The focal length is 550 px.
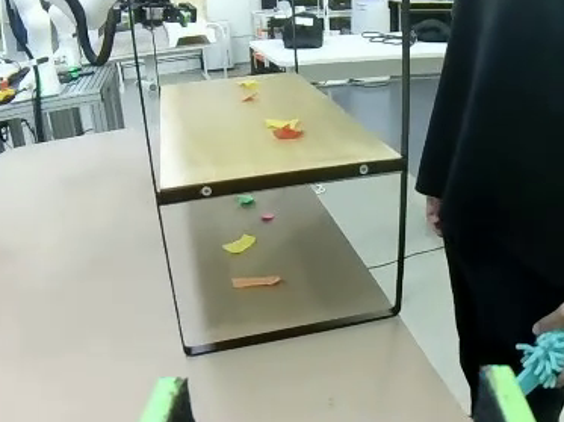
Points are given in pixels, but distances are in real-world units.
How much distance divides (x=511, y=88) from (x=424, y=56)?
4.410 feet

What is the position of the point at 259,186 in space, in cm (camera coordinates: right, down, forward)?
(-1.8, -1.9, 42.7)

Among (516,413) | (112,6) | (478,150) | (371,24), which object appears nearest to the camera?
(516,413)

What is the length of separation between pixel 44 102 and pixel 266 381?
2.140 meters

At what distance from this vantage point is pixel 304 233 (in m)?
0.674

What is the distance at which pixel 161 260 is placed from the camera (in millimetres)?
637

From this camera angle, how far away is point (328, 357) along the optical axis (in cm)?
46.5

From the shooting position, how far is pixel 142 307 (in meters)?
0.551

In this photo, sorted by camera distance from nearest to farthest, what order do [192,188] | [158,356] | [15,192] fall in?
[192,188] → [158,356] → [15,192]

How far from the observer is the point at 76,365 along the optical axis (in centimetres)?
46.9

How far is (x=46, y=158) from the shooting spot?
3.393 ft

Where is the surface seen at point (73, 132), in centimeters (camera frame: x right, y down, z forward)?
(-115.6, -43.6, 286.1)

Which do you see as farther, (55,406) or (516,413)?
(55,406)

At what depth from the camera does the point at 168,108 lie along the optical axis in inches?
25.61

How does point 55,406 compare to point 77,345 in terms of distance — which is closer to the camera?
point 55,406

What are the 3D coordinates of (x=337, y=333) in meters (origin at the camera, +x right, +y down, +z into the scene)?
(0.051, 0.113, 0.495)

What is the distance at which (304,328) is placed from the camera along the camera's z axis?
1.627ft

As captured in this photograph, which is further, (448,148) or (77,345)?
(448,148)

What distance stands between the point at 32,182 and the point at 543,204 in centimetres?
82.7

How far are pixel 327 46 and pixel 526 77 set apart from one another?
64.64 inches

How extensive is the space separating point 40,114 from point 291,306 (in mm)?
2049

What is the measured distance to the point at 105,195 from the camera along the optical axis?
2.727ft

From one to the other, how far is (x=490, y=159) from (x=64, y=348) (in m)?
0.529
